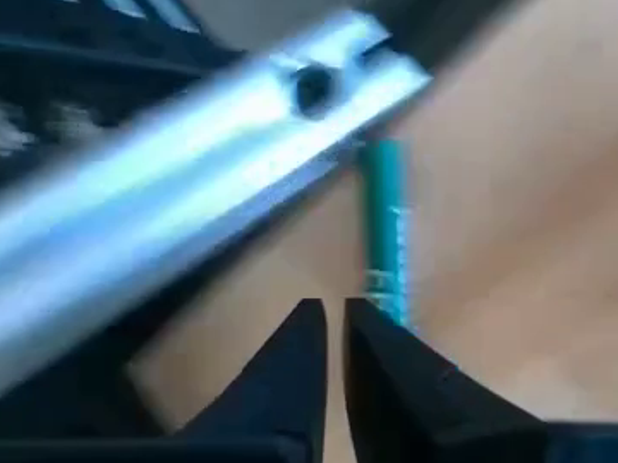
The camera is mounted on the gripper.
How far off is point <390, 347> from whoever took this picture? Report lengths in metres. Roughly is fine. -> 0.08 metres
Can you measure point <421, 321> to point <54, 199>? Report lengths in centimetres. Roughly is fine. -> 9 centimetres
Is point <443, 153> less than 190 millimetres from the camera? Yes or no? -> yes
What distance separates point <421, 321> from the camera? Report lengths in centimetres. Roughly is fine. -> 13 centimetres
